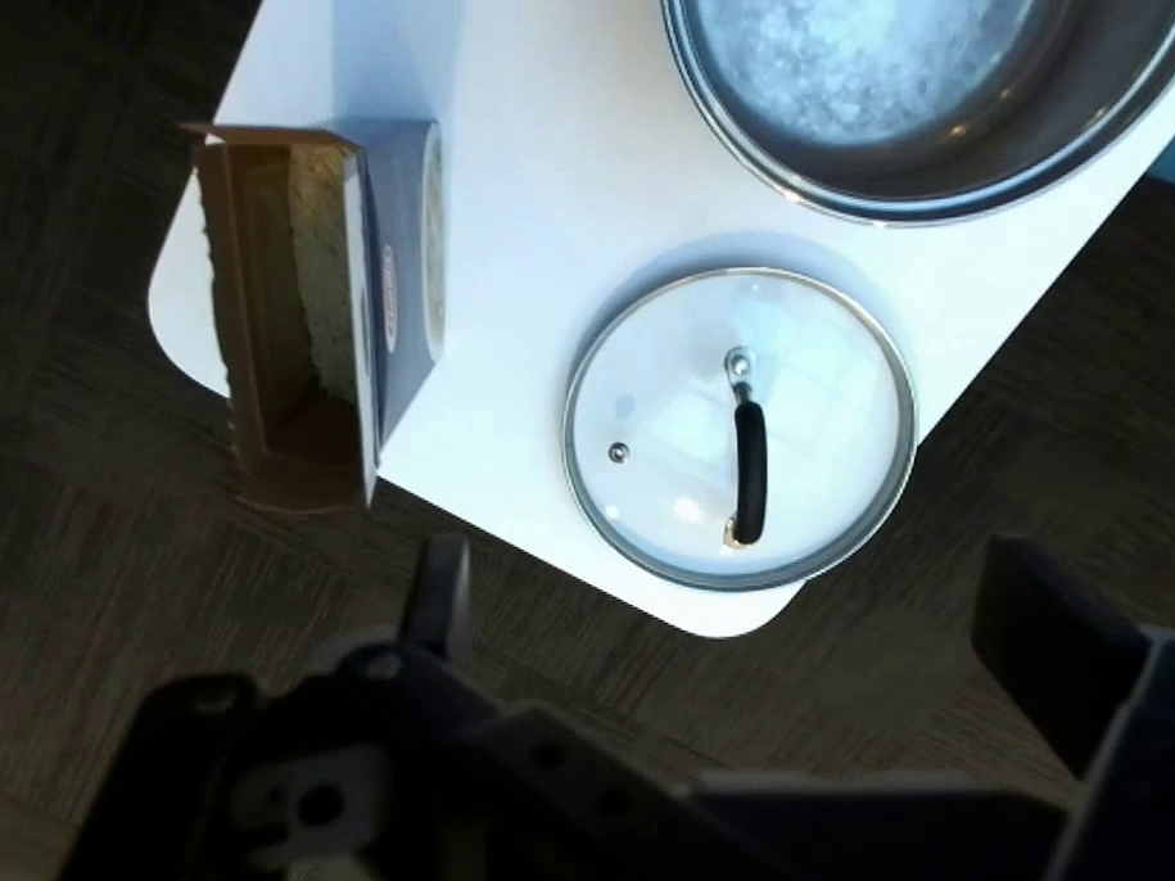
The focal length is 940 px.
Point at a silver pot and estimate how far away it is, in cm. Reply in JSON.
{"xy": [908, 107], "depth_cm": 40.2}
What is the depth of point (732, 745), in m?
1.306
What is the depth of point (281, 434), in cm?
32.4
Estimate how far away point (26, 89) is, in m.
1.031
